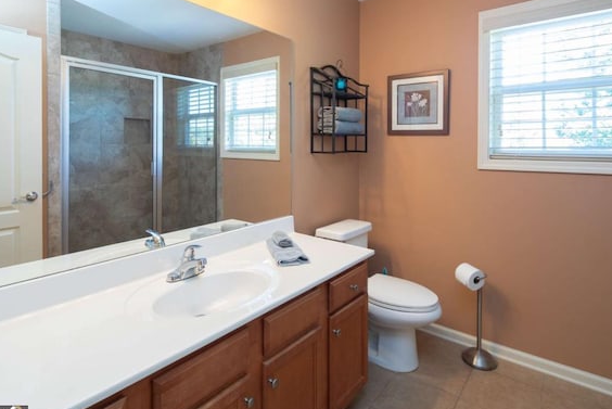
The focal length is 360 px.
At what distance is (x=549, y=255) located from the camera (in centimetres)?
210

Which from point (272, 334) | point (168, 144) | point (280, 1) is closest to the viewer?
point (272, 334)

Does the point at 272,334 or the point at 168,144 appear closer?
the point at 272,334

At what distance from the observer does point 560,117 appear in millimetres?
2036

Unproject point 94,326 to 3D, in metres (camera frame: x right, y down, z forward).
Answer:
(-0.59, 0.34, 1.01)

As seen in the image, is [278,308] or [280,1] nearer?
[278,308]

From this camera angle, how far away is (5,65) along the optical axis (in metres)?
1.04

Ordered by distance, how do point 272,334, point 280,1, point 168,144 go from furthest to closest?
point 280,1 → point 168,144 → point 272,334

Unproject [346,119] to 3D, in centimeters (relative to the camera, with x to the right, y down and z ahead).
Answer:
(27, -56, 235)

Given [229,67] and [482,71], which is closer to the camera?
[229,67]

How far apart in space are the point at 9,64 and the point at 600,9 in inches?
103

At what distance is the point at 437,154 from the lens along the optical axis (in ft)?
8.03

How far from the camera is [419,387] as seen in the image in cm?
203

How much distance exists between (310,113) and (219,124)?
0.72 meters

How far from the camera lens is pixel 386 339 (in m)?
2.21

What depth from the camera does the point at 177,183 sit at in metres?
1.55

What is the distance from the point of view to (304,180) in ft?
7.51

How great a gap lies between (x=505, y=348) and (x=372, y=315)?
919mm

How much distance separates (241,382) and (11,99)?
1.09 metres

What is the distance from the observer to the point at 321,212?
2455mm

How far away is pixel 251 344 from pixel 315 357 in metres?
0.40

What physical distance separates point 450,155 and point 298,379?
174 cm

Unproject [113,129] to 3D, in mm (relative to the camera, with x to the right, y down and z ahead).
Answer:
(-699, -272, 1297)
